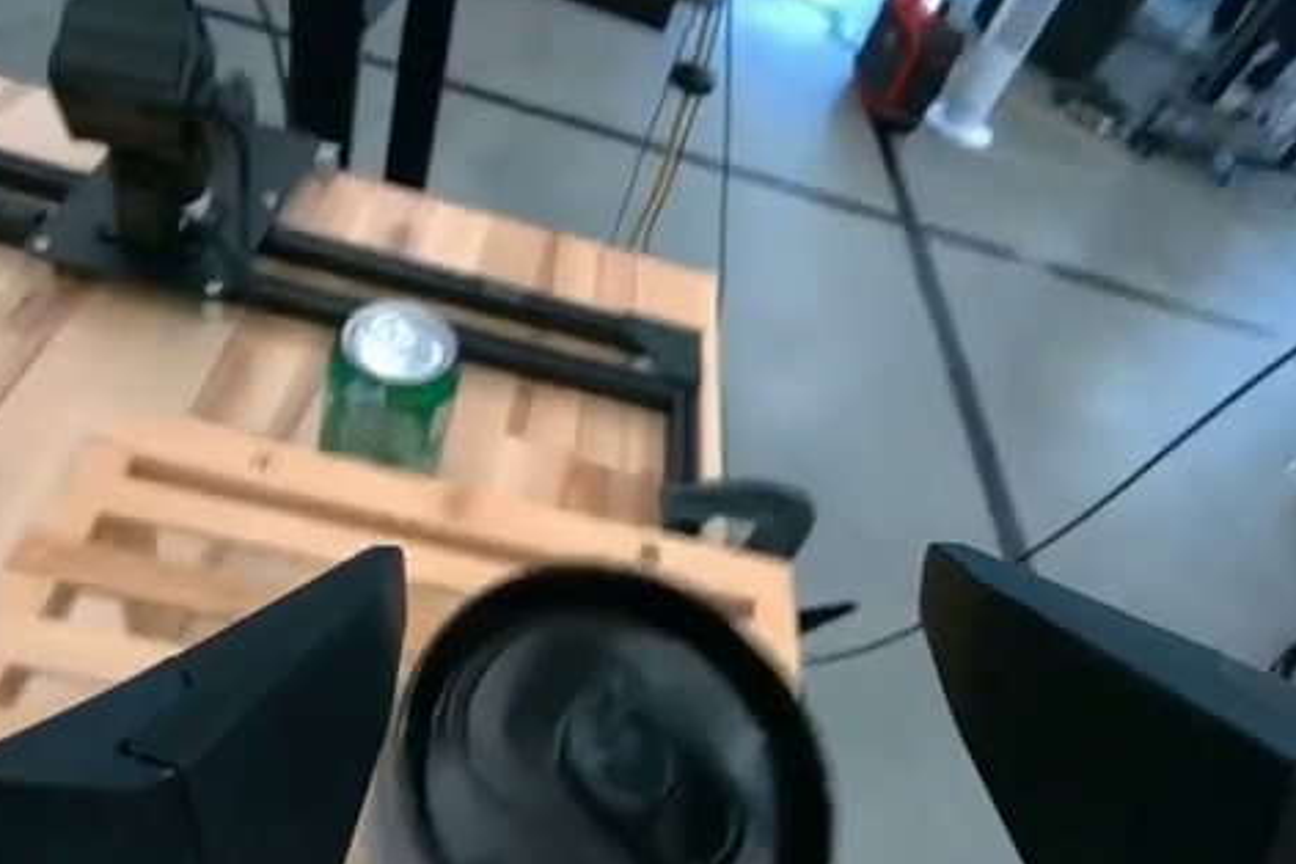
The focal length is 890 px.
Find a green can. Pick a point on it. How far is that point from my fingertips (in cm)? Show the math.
Where the fingertips would meet: at (675, 574), depth ≈ 10.9 cm
Green can: at (392, 364), depth ≈ 42.5 cm
Ahead = object depth − fingertip depth = 42.5 − 10.9 = 31.6 cm
Right of the fingertips ≈ -10.4 cm
Down from the fingertips ≈ -4.6 cm
Distance = √(ahead² + right² + down²) = √(31.6² + (-10.4)² + (-4.6)²) = 33.6 cm
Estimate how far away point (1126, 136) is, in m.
3.89
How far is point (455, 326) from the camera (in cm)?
62.1
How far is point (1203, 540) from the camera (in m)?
2.14
